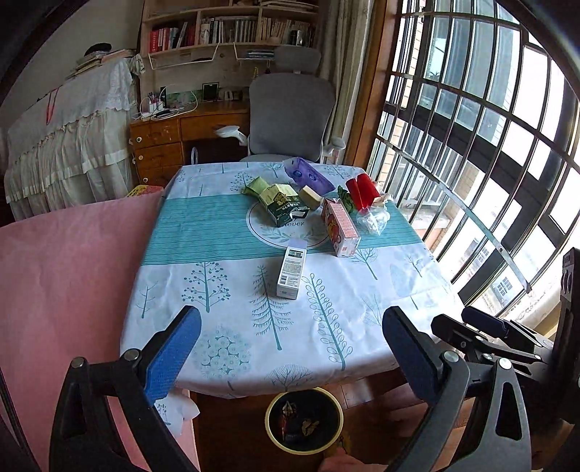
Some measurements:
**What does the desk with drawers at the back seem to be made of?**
Brown wood

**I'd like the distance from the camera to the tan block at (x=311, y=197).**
About 53cm.

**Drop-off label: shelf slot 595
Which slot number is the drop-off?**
Slot 595

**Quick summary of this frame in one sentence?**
A wide-angle wrist view of a room, with a cloth-covered table holding small boxes and packets, a bin on the floor below, and a desk and chair by the window.

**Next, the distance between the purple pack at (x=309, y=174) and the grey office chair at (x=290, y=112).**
About 73cm.

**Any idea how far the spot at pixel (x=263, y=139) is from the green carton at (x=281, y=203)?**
About 86cm.

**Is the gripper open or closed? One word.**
Open

